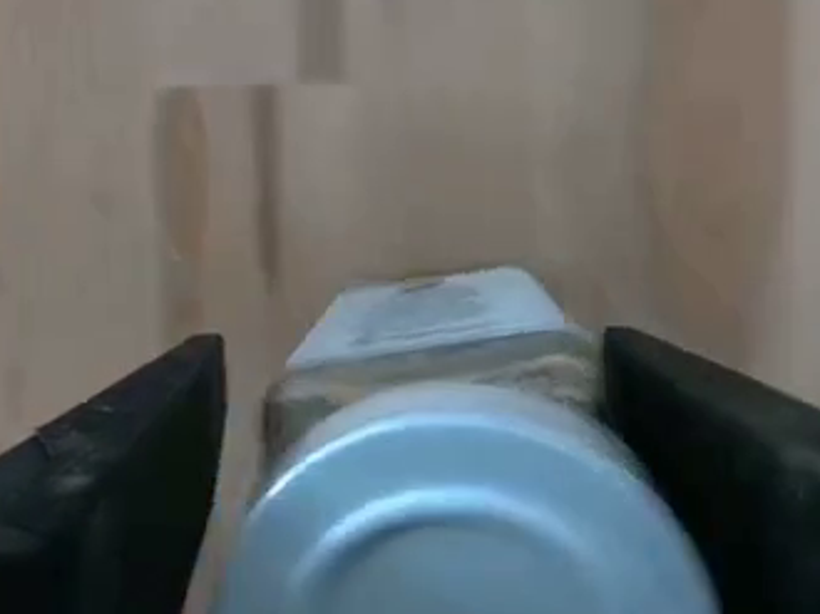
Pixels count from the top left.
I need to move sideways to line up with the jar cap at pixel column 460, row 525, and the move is 0.1 centimetres to the right.
